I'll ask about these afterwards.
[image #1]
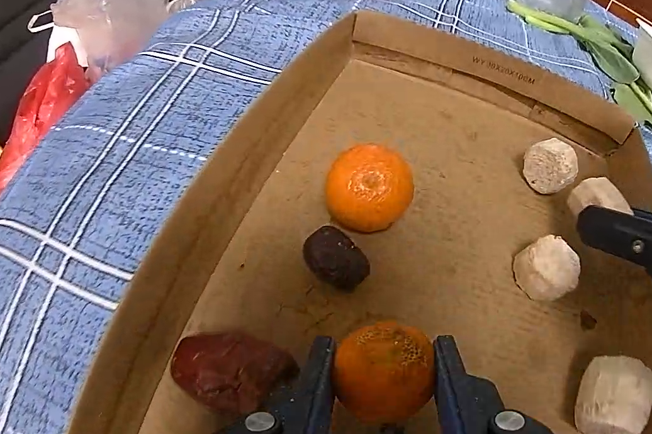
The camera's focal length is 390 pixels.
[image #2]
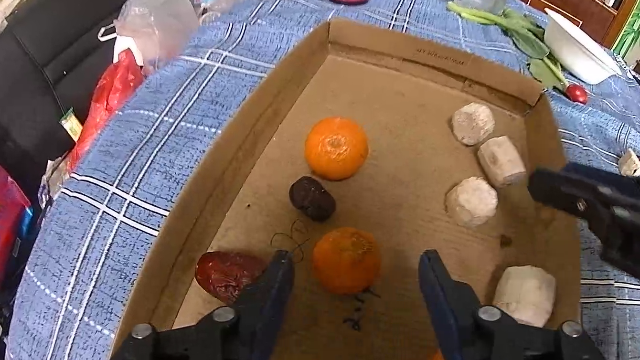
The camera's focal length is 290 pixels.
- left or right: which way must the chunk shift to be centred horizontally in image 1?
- Left.
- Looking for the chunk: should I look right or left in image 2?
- Right.
